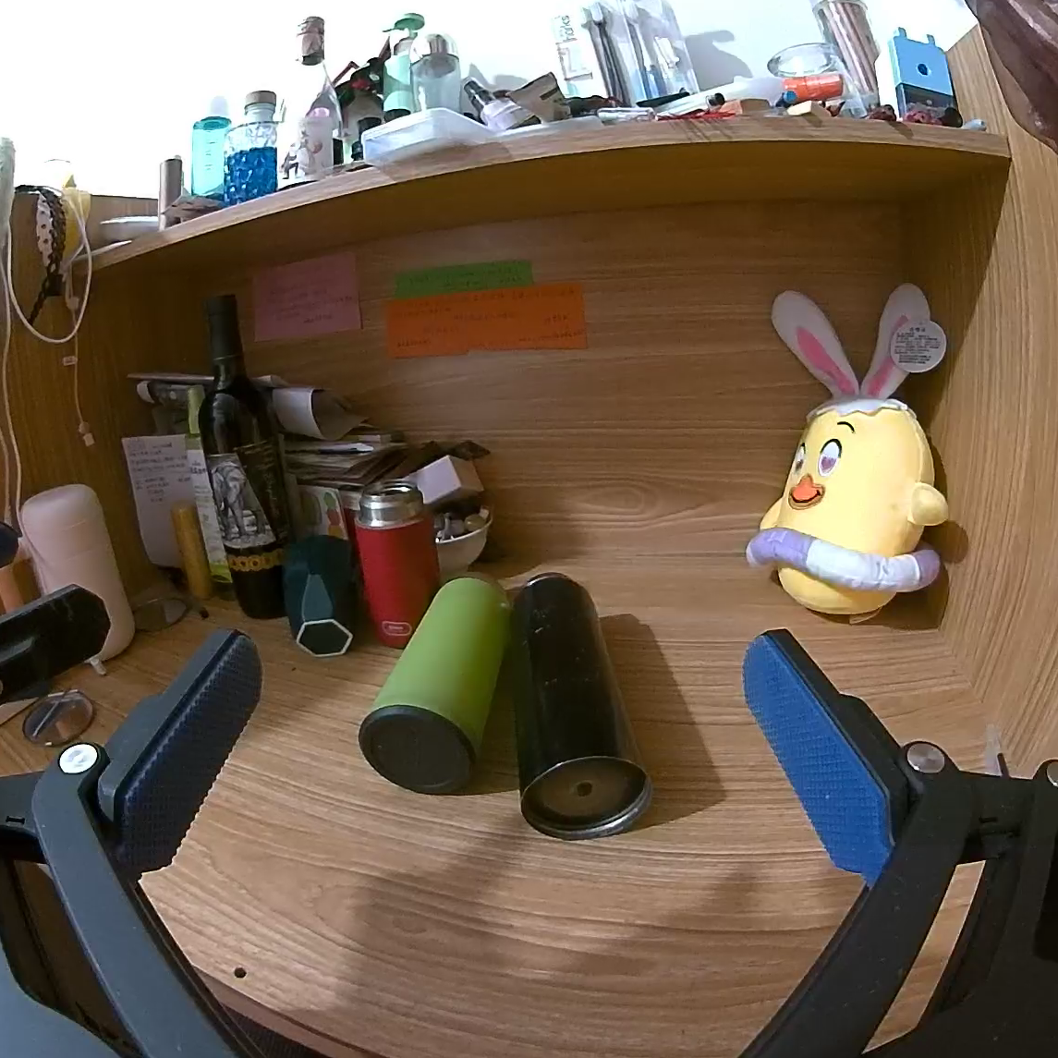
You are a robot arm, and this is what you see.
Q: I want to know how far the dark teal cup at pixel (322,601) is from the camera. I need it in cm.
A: about 42.3 cm
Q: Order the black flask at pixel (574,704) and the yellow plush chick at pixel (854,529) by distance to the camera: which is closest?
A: the black flask
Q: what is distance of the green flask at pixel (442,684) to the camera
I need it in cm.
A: about 29.9 cm
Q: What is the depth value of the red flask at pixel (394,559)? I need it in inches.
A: about 16.3 in
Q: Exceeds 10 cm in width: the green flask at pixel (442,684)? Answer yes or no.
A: no
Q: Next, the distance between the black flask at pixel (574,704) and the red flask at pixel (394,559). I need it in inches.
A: about 7.5 in
